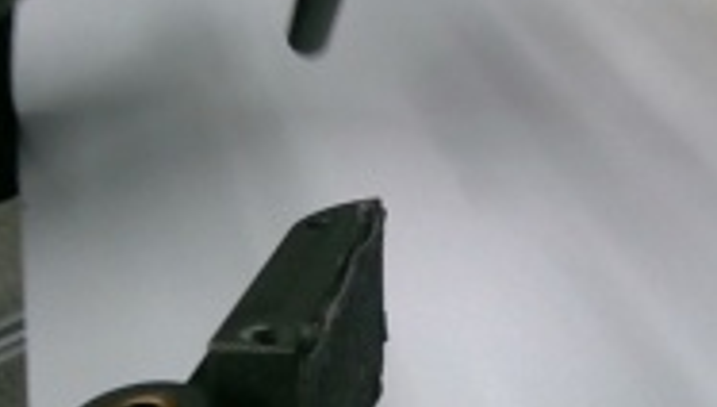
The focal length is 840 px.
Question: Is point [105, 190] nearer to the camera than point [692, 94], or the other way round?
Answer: point [692, 94]

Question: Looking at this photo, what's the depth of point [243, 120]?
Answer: approximately 0.357 m

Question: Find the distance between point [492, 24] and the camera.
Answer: approximately 0.341 m

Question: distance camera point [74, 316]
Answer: approximately 0.313 m

